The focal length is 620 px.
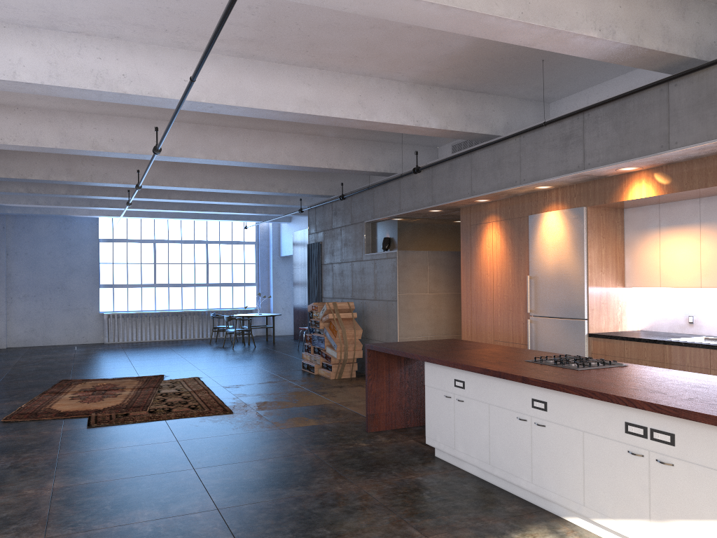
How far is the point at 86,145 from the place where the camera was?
839 centimetres

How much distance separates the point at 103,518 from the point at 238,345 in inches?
493

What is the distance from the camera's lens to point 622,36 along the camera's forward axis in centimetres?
481

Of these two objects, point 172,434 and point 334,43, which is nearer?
point 334,43

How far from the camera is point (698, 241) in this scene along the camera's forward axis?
6208 millimetres

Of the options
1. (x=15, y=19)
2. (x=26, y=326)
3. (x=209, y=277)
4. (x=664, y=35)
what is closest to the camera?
(x=664, y=35)

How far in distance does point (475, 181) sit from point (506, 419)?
3964 millimetres

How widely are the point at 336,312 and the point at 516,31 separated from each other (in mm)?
6702

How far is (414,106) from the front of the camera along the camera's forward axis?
7.30m

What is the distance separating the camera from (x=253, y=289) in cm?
1978

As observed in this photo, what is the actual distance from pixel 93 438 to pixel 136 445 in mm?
661

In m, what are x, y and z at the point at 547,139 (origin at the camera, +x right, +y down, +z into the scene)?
(1.75, -1.53, 6.67)

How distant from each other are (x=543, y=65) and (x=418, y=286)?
14.3 ft

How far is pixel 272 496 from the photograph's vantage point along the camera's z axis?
4.75 m

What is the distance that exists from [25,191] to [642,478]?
40.7 ft

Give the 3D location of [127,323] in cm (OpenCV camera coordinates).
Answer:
(-742, 117, 1786)

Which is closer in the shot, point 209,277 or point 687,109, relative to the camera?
point 687,109

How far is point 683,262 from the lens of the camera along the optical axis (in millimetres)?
6363

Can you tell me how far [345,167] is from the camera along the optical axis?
32.9 ft

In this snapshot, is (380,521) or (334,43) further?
(334,43)

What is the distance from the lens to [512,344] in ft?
26.4

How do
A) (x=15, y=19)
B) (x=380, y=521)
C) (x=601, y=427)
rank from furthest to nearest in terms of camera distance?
(x=15, y=19)
(x=380, y=521)
(x=601, y=427)

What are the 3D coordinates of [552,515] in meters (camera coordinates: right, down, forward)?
(1.17, 1.61, 4.30)
